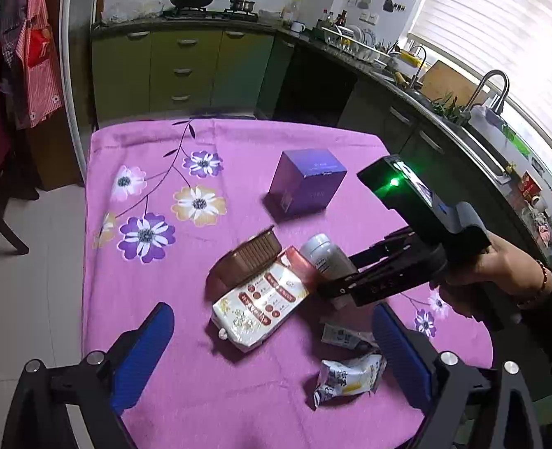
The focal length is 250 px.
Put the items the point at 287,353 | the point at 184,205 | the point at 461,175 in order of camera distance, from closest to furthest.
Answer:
the point at 287,353 → the point at 184,205 → the point at 461,175

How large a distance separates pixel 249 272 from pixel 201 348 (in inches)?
3.55

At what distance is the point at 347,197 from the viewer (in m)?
0.421

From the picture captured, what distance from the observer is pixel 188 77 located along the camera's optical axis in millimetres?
1488

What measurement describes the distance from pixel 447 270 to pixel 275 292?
0.524 feet

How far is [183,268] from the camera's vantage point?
26.6 centimetres

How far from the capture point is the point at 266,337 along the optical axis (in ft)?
0.726

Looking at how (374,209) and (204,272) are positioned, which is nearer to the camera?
(204,272)

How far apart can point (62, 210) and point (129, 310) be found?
4.143ft

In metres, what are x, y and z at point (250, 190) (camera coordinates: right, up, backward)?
(-0.037, 0.049, -0.369)

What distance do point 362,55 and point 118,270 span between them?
64.32 inches

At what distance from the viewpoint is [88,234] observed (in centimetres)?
27.2

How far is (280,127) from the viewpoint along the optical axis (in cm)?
47.5

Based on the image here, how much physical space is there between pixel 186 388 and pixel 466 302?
0.276 meters

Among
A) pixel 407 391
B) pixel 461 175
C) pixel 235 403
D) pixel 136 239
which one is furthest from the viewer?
pixel 461 175

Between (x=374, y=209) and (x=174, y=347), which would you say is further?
(x=374, y=209)

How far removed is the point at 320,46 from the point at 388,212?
4.426ft

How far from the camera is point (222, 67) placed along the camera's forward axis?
1.539m

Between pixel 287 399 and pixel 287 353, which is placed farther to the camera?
pixel 287 353

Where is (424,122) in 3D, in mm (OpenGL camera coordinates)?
(590, 410, -826)

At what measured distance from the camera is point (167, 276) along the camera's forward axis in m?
0.254

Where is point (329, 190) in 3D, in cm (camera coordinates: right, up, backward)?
(7.5, 4.9, -35.3)

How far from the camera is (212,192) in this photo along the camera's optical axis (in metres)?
0.348
